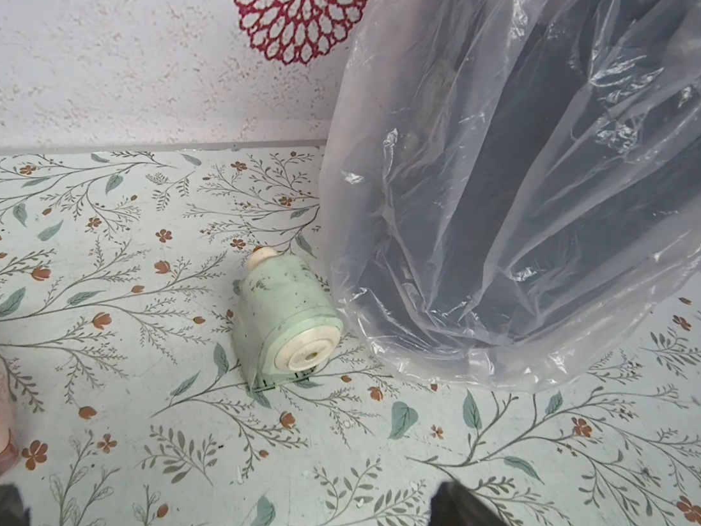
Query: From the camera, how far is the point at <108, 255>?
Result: approx. 35.0 centimeters
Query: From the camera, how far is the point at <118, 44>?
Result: approx. 41.7 centimeters
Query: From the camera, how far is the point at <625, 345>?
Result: approx. 47.8 centimeters
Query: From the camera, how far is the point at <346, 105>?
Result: approx. 30.7 centimeters
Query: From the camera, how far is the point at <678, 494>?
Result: approx. 38.3 centimeters
